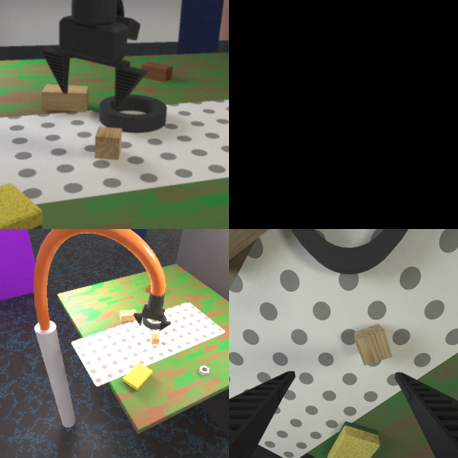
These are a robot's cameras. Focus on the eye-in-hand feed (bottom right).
Measured from the camera, the farther of the cube at pixel (372,344) and the sponge at pixel (354,442) is the sponge.
Comparing how far the point at (346,253) and the point at (440,321) are from the camera, the nearer is the point at (346,253).
The real-world distance between the cube at pixel (372,344) and the sponge at pixel (354,442) is approximately 17.3cm.
The point at (364,428) lies at a distance from the point at (352,453) of about 4.3cm.
